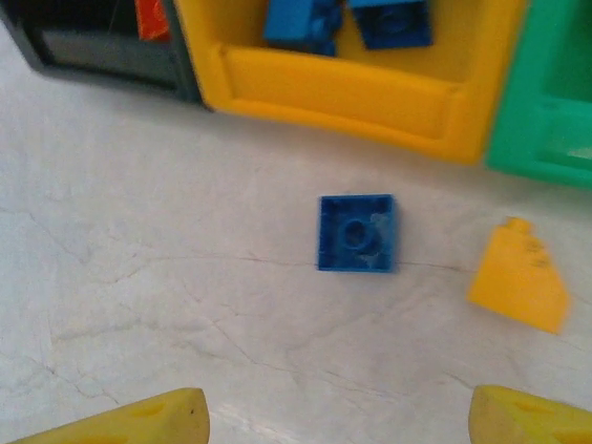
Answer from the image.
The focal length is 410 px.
**Which way, right or left, would I slide the gripper in a photo edit to move it away from the yellow lego near column 519, row 283?**
left

**Which vertical line of a 3x3 composition grid lies closer to the yellow-orange container near column 425, row 100: right or left?**
right

**Measuring x from the photo's centre, increasing to the right, is the yellow lego near column 519, row 283's horizontal error positive or negative?**
positive

